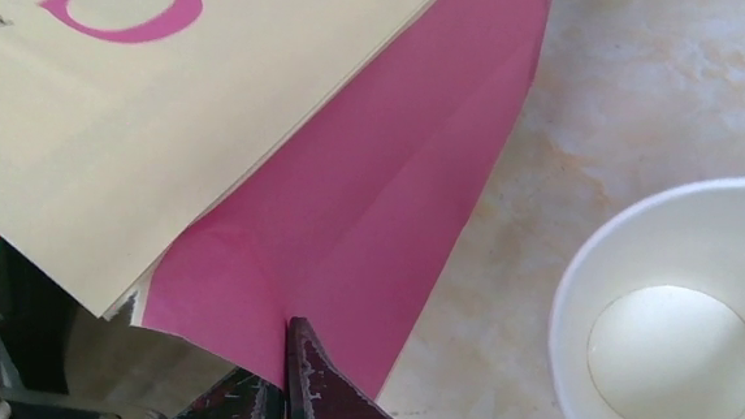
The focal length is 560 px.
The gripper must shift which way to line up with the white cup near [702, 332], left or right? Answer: The answer is right.
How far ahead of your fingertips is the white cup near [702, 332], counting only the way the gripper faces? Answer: That'd be 3.9 cm.
